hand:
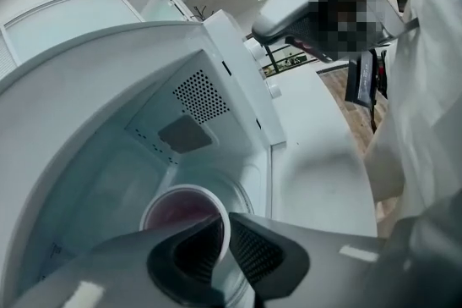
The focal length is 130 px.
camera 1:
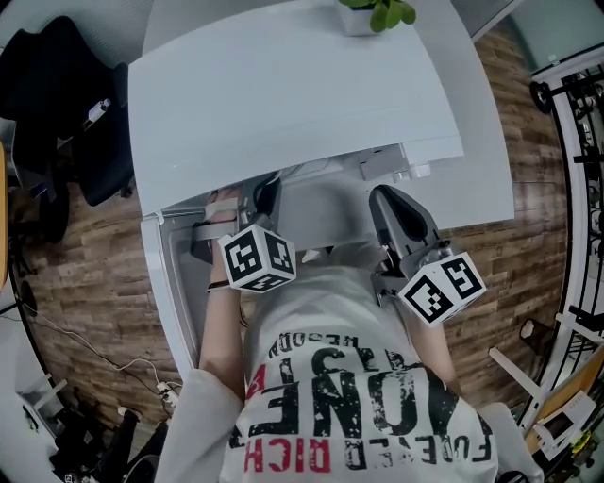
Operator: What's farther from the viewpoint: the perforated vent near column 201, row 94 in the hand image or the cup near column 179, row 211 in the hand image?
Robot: The perforated vent
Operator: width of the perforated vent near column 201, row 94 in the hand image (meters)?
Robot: About 0.065 m
